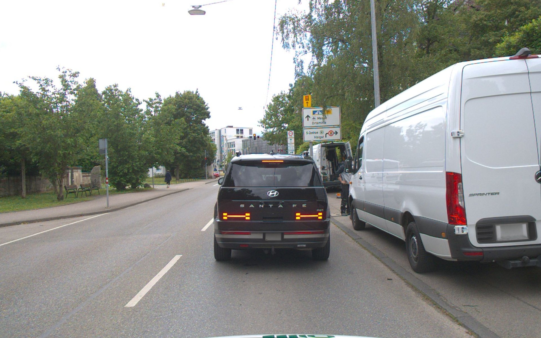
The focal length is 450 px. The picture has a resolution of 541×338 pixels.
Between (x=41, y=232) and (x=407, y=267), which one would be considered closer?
(x=407, y=267)

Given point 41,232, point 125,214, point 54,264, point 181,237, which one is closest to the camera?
point 54,264

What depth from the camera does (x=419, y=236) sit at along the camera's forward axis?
6.42 meters

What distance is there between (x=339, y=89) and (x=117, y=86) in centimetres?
1764

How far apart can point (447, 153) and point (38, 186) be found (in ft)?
114

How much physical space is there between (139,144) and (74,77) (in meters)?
11.1

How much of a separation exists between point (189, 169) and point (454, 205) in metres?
69.7

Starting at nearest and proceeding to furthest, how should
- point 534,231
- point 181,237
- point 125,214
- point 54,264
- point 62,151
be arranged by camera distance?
1. point 534,231
2. point 54,264
3. point 181,237
4. point 125,214
5. point 62,151

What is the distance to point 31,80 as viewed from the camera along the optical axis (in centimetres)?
2180

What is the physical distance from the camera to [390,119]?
7820mm

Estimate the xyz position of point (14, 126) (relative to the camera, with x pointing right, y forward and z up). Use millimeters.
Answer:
(-14432, 25216, 2077)

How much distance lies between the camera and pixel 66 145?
74.7 ft

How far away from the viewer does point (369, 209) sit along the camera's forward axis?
30.2ft

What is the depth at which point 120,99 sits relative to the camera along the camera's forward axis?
3210cm

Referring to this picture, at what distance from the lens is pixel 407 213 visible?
6.91 m

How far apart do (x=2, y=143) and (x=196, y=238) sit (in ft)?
65.2

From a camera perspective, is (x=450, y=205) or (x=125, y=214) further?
(x=125, y=214)

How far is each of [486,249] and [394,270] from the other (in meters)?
1.92

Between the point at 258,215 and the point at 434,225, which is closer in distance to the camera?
the point at 434,225

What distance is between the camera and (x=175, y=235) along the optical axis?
34.0 ft

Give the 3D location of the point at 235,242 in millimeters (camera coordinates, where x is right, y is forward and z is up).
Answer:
(-576, 6649, -1056)

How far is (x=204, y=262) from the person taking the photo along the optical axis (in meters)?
7.30

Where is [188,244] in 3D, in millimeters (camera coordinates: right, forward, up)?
(-1714, 8975, -1473)
